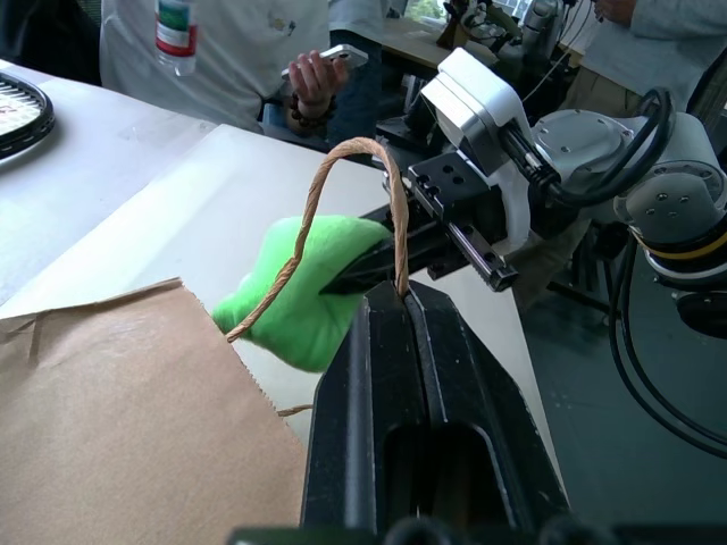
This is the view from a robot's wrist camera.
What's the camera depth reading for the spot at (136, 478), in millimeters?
Approx. 129 mm.
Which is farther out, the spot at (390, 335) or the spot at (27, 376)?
The spot at (27, 376).
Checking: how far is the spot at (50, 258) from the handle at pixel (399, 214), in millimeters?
Approx. 346 mm.
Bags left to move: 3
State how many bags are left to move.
There are 3 bags left to move.
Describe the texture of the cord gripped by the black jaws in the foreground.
The cord has a twisted, rope-like texture.
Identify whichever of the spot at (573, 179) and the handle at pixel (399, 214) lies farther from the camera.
The spot at (573, 179).
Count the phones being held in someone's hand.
There is one phone being held in a hand.
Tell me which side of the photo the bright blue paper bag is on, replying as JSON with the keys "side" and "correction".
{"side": "left", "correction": "The paper bag is brown, not bright blue."}
